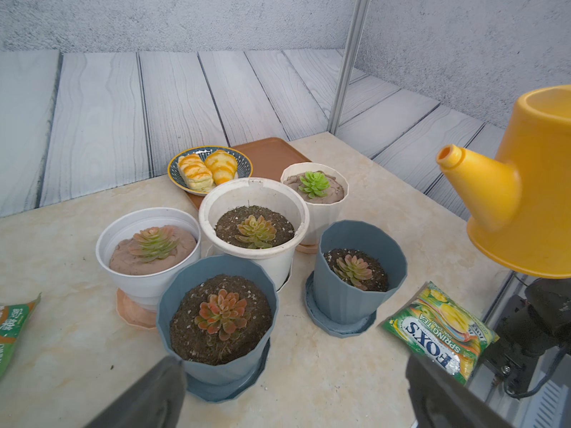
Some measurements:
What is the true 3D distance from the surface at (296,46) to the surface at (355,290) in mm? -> 708 mm
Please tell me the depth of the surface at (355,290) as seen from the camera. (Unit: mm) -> 308 mm
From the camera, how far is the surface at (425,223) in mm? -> 631 mm
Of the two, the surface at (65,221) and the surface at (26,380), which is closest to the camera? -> the surface at (26,380)
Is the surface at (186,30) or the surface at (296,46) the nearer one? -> the surface at (186,30)
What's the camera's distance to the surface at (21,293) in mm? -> 374 mm
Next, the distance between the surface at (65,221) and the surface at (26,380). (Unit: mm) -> 279 mm
